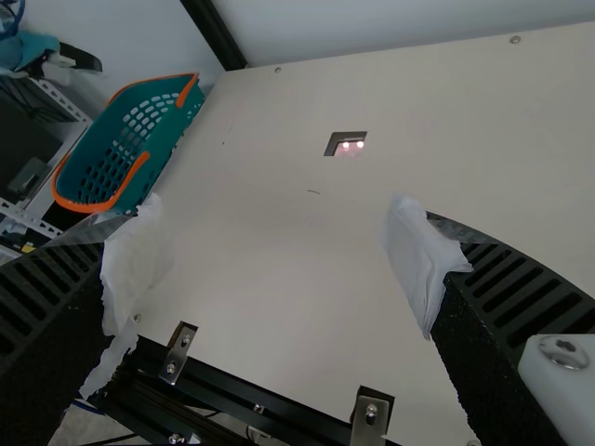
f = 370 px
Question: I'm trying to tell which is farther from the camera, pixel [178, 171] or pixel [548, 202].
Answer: Pixel [178, 171].

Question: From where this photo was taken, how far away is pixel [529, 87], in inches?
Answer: Approximately 19.7 inches.

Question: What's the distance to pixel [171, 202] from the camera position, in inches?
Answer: Approximately 27.2 inches.

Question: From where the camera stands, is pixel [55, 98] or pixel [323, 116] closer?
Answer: Pixel [323, 116].

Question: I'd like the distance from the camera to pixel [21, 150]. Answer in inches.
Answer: Approximately 44.5 inches.

